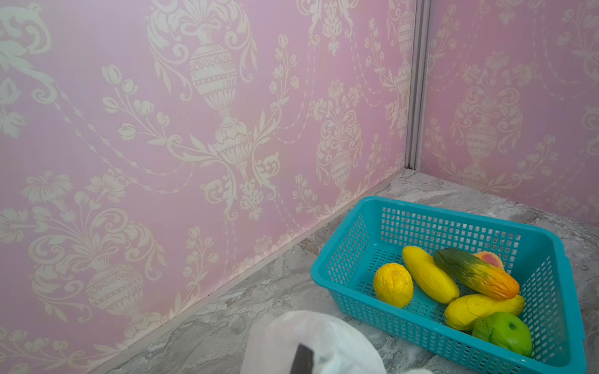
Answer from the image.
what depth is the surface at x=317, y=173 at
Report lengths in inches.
Roughly 28.6 inches.
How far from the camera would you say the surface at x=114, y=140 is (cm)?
Roughly 44.0 centimeters.
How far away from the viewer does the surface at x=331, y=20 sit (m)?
Roughly 0.618 meters.
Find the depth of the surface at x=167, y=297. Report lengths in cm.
Roughly 56.3 centimeters.
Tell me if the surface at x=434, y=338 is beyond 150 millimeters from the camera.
Yes.
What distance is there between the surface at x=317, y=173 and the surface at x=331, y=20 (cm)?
Roughly 33.2 centimeters.
